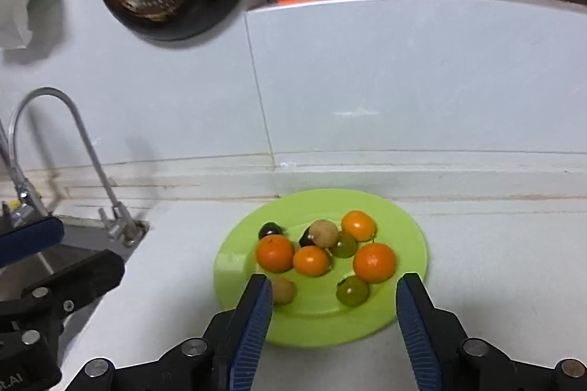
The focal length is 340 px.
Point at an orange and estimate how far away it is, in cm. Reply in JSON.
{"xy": [373, 260], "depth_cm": 30.2}
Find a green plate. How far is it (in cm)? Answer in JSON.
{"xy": [315, 318], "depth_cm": 29.0}
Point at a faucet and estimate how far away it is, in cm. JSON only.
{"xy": [123, 225], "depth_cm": 41.8}
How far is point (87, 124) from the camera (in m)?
0.45
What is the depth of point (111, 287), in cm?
12.2
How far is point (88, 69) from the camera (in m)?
0.39
